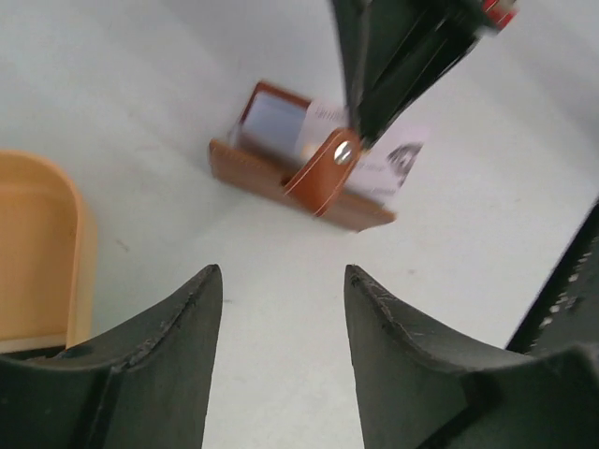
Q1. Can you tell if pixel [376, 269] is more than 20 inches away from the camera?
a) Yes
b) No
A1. b)

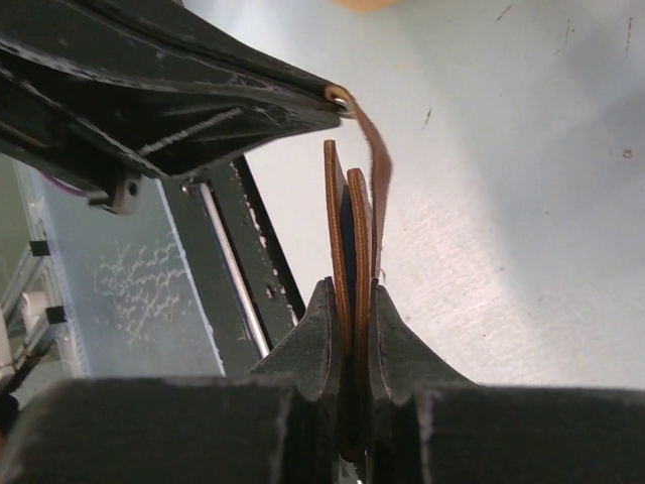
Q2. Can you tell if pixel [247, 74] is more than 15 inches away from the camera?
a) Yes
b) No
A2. b)

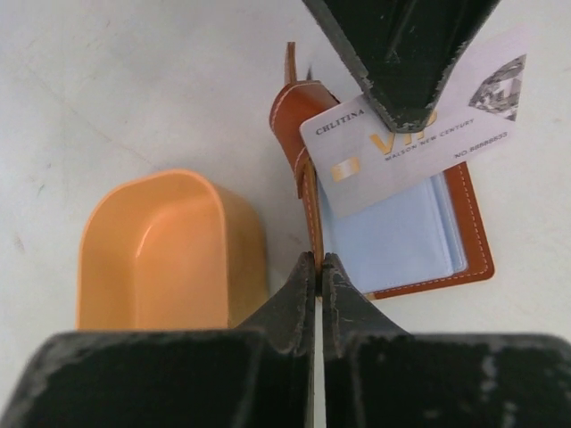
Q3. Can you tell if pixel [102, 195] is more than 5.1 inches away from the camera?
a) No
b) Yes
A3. b)

